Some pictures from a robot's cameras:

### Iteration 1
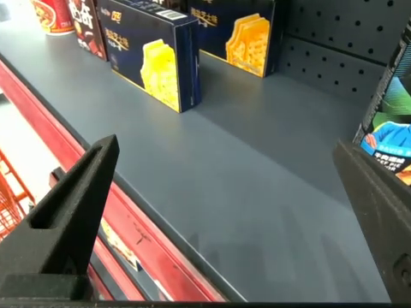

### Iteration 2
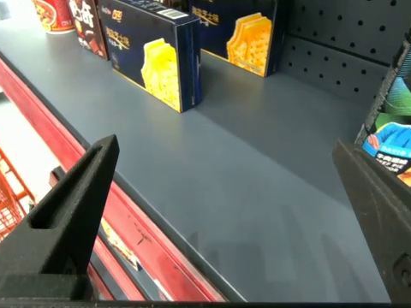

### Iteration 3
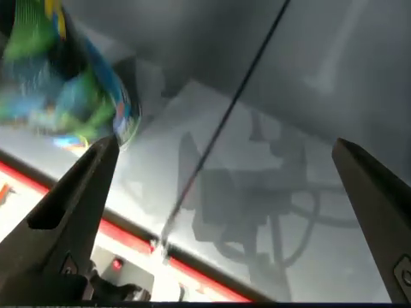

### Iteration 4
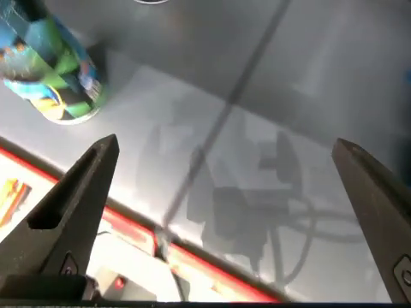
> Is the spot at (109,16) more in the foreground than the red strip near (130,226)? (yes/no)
no
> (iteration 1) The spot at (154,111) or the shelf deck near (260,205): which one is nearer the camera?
the shelf deck near (260,205)
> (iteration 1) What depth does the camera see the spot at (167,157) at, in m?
0.276 m
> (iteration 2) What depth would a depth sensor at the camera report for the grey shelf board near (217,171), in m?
0.262 m
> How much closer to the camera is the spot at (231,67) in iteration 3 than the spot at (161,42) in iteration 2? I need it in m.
0.041 m
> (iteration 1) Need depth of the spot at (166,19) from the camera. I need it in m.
0.264 m
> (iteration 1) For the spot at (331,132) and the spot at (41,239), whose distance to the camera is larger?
the spot at (331,132)
